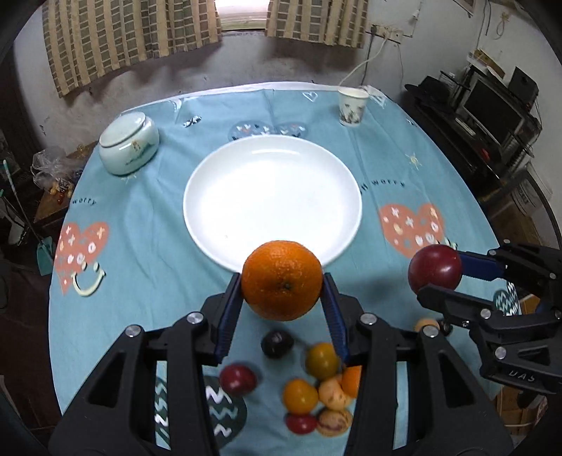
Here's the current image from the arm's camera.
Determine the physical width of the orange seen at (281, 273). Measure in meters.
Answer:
Roughly 0.043 m.
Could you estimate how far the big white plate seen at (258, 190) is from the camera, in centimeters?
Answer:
33.0 cm or so.
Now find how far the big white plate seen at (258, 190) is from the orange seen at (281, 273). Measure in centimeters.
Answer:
They're about 24.1 cm apart.
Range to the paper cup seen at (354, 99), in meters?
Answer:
About 0.396 m.
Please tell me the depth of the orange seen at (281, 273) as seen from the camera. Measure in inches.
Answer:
Around 4.0 in.
